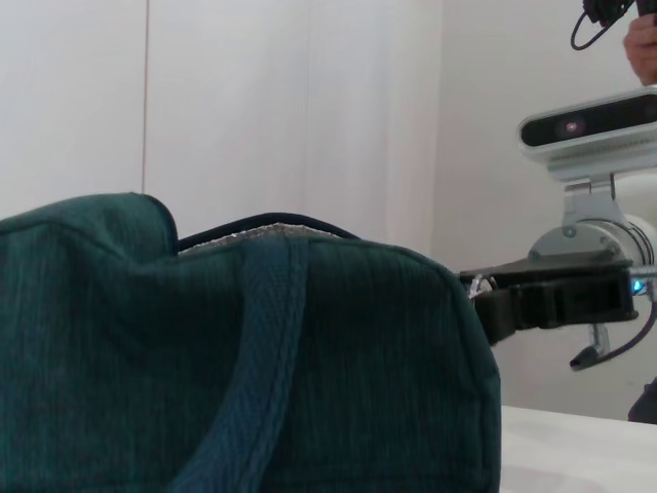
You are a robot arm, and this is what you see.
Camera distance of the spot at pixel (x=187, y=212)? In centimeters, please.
68.3 centimeters.
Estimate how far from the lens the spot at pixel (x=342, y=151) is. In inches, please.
41.0 inches.
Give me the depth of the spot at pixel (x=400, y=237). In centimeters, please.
132.8 centimeters.
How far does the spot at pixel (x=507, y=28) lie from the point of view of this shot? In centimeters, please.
149.6 centimeters.
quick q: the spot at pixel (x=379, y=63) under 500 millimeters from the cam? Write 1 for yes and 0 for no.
0
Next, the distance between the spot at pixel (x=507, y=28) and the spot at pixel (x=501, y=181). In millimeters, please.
363 millimeters.
